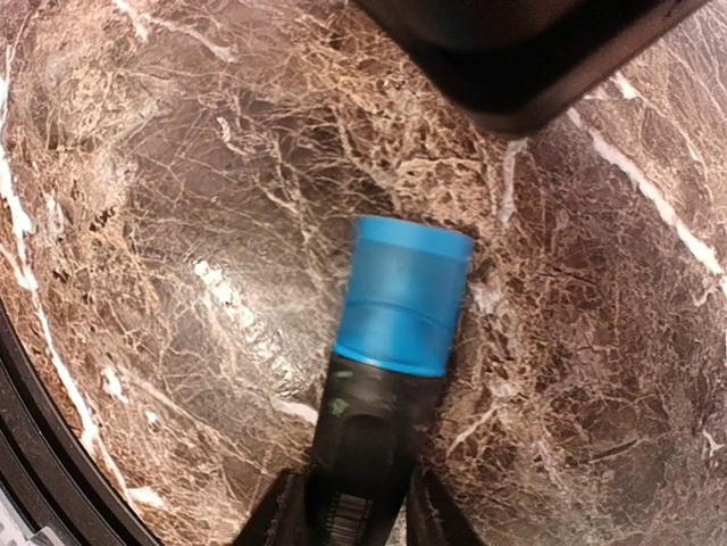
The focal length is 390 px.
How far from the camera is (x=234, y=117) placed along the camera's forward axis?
0.101 m

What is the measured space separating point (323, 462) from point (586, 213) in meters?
0.094

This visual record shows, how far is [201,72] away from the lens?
0.101m

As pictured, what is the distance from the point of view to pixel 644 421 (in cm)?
9.3

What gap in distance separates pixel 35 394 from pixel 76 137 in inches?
3.78

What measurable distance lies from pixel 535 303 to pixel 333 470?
66 mm

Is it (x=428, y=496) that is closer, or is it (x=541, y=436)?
(x=428, y=496)

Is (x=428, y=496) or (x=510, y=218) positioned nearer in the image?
(x=428, y=496)

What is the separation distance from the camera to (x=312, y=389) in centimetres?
10.1

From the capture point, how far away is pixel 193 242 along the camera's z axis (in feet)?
0.335

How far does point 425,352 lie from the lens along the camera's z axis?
0.272 feet

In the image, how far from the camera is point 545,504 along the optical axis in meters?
0.096

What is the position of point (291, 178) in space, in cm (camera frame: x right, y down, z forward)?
(-1.6, -2.5, 10.0)

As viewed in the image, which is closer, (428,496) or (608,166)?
(428,496)

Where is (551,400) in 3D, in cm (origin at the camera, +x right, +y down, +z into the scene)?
(5.6, 3.6, 9.6)

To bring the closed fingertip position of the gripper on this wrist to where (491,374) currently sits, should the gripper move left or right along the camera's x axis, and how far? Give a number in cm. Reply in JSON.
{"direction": "right", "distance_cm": 3.6}

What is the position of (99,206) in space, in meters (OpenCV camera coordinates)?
(-0.081, -0.021, 0.105)

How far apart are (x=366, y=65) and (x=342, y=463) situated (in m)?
0.103

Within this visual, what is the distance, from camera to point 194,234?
102 millimetres

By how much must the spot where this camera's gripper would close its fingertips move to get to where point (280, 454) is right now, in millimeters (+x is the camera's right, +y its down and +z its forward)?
(-21, 0, 8)

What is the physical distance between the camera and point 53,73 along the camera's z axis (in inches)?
4.18

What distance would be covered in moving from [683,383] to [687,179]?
0.066 metres

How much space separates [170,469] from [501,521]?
0.345 feet

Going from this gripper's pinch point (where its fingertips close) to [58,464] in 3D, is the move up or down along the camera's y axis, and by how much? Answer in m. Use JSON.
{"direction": "down", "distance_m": 0.022}

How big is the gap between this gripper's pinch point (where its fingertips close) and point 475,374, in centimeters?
4.1
